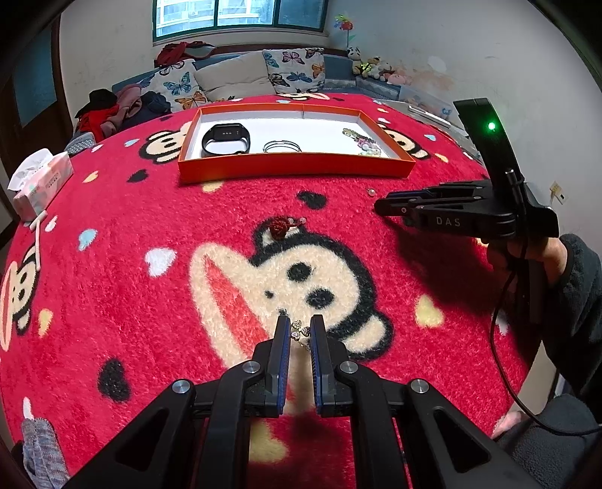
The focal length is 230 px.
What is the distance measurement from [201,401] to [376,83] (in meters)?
2.469

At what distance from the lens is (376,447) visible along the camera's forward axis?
43 millimetres

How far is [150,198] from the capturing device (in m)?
0.209

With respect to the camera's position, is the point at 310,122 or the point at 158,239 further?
the point at 310,122

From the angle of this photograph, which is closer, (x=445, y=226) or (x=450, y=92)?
(x=445, y=226)

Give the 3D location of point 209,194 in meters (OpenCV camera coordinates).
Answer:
(-0.095, -0.069, 0.220)

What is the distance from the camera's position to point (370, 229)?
21.5 cm

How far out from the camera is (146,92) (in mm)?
938

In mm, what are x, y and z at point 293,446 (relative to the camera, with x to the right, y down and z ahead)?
(-5, 111, 106)

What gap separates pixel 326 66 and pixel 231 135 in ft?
7.128

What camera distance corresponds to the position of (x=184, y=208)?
20.5cm

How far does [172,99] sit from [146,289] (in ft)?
5.367

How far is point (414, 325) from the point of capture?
16.1cm

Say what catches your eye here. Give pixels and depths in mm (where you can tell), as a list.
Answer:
- small gold clover chain (301, 331)
- red monkey-print blanket (113, 301): 139 mm

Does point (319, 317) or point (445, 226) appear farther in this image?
point (445, 226)

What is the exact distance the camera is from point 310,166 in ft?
0.810

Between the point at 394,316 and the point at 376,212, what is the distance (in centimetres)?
11.8

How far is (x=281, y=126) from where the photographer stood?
0.330 metres
